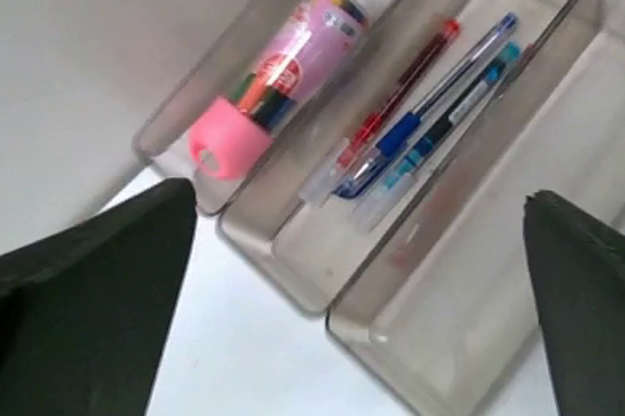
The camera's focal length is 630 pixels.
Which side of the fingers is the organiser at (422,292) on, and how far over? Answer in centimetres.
2.7 to the right

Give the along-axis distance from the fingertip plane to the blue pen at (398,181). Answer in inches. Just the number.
4.9

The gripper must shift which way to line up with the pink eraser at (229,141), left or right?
left

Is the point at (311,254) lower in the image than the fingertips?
yes

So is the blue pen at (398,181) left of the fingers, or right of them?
right

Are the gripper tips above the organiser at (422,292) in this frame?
yes

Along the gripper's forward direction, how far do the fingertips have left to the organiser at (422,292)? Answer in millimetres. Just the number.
64

